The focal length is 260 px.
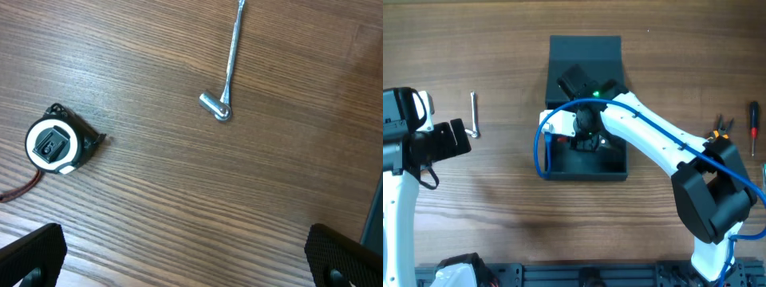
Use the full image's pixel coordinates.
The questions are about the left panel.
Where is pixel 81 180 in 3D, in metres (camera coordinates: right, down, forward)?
(-0.113, 0.038, 0.263)

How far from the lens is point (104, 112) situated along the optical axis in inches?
10.34

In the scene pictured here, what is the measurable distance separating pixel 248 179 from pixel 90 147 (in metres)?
0.160

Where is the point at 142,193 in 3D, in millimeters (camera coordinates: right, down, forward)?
(-51, 52, 266)

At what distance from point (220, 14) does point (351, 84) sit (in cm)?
15.6

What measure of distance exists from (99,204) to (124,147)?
6.4 centimetres

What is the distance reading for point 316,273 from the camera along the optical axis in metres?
0.089

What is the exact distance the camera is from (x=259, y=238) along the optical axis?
10.70 inches

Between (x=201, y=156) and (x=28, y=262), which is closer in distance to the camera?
(x=28, y=262)

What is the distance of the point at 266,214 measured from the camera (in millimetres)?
272

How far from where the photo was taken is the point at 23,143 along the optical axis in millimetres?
259

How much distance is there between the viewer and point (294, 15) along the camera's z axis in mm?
271

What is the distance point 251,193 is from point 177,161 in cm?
8.3

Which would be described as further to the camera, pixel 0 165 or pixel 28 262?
pixel 0 165

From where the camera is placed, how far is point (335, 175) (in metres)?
0.274

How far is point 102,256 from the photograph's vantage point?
0.265 meters

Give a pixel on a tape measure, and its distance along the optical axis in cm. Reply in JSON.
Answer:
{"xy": [53, 146], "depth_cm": 22.7}

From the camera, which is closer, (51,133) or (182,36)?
(51,133)
